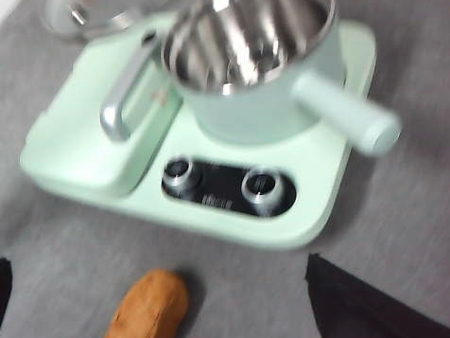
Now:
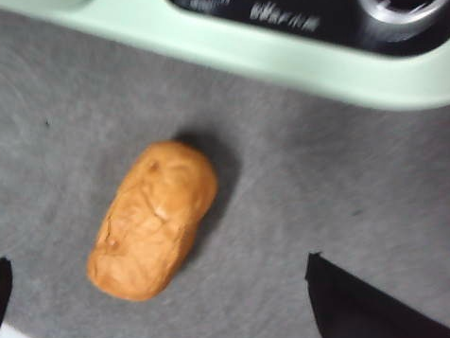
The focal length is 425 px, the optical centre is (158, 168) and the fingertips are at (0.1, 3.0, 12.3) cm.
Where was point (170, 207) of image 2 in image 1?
[154, 298]
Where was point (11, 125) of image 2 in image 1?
[74, 270]
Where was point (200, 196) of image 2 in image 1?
[174, 296]
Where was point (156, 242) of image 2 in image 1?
[144, 320]
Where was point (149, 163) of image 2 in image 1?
[148, 276]
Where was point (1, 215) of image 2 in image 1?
[56, 327]
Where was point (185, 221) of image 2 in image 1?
[163, 308]
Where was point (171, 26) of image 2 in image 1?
[167, 206]
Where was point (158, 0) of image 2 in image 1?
[162, 195]
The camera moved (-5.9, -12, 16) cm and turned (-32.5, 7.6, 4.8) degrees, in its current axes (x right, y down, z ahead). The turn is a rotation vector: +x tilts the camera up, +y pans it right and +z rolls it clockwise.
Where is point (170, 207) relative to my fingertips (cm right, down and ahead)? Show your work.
Same point in image 1: (154, 298)
Lens distortion: small
Corrected for the turn = (154, 298) rotated by (32.5, -7.6, -4.8) degrees = (97, 53)
Shift in y = 53 - 207 = -154 px
Pixels from centre = 53 - 168 = -115 px
Depth = (focal length * move down - pixels from centre * move ahead) / shift = (425 * (-12) - (-115) * 16) / (-154) = (-5100 - (-1840)) / (-154) = -3260 / (-154) = 21.2 cm
Right of the camera = (x - centre x) * depth / focal length = (170 - 158) * 21.2 / 425 = 0.6 cm
Down from the camera = (y - centre y) * depth / focal length = (207 - 168) * 21.2 / 425 = 1.9 cm
Offset = (right, down, depth) - fingertips = (0.6, 1.9, 21.2) - (0.1, 3.0, 12.3) = (0.5, -1.1, 8.9) cm
Is that point where the fingertips would close? no
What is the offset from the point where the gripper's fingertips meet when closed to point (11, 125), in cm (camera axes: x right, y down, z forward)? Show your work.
Same point in image 1: (74, 270)
Lens distortion: small
Corrected for the turn = (74, 270) rotated by (32.5, -7.6, -4.8) degrees = (8, 31)
Shift in y = 31 - 125 = -94 px
Pixels from centre = 31 - 168 = -137 px
Depth = (focal length * move down - pixels from centre * move ahead) / shift = (425 * (-12) - (-137) * 16) / (-94) = (-5100 - (-2192)) / (-94) = -2908 / (-94) = 30.9 cm
Right of the camera = (x - centre x) * depth / focal length = (11 - 158) * 30.9 / 425 = -10.7 cm
Down from the camera = (y - centre y) * depth / focal length = (125 - 168) * 30.9 / 425 = -3.1 cm
Offset = (right, down, depth) - fingertips = (-10.7, -3.1, 30.9) - (0.1, 3.0, 12.3) = (-10.8, -6.1, 18.6) cm
Is that point where the fingertips would close? no
